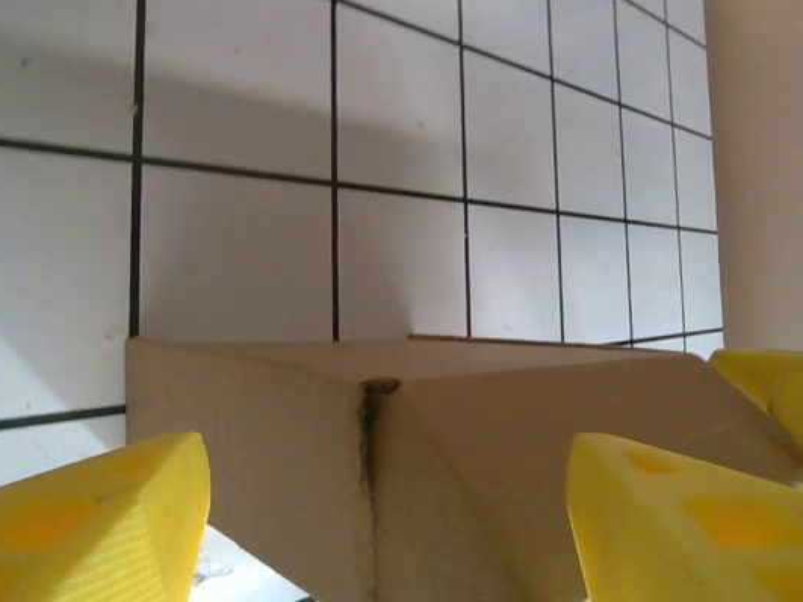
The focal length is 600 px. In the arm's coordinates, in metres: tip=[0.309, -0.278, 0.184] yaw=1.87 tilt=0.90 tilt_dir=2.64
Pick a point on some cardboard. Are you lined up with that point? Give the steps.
Cardboard: at (384, 472)
Spot straight below the gripper: (70, 374)
Offset right in the image ~ 0.024 m
Offset up in the image ~ -0.011 m
Image right, in the arm's axes = (cos(yaw), sin(yaw)) = (cos(1.87), sin(1.87)) = (-0.295, 0.956)
Image up, in the arm's axes = (-sin(yaw), cos(yaw)) = (-0.956, -0.295)
Move = offset right * image right + offset up * image up = 0.024 * (-0.295, 0.956) + (-0.011) * (-0.956, -0.295) = (0.003, 0.026) m
Goal = tip + move = (0.309, -0.278) + (0.003, 0.026) = (0.312, -0.252) m
Length of the move = sqrt(0.003**2 + 0.026**2) = 0.026 m
Lined up (within 0.02 m)? 0.026 >= 0.02, so no
